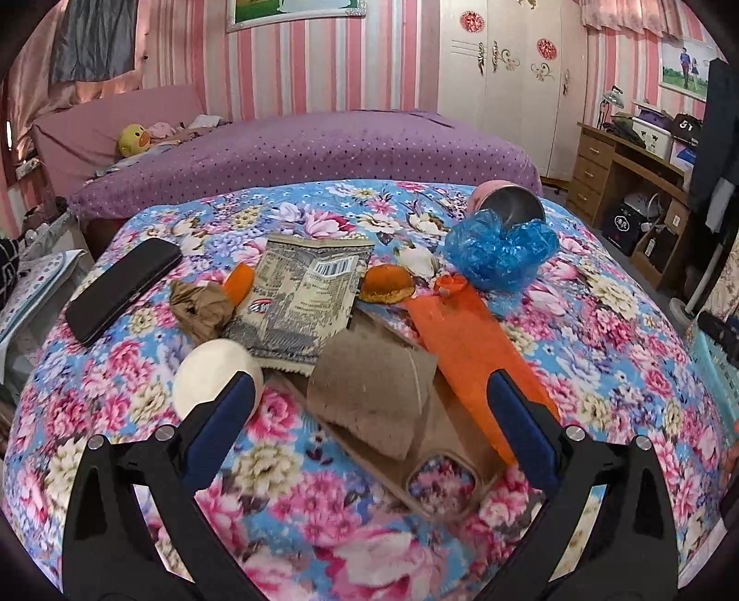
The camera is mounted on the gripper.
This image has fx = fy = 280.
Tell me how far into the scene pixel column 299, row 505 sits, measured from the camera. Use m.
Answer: around 0.11 meters
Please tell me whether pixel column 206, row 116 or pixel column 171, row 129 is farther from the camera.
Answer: pixel column 206, row 116
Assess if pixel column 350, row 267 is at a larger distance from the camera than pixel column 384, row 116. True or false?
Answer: false
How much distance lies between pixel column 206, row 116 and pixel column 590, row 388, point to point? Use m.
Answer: around 3.08 meters
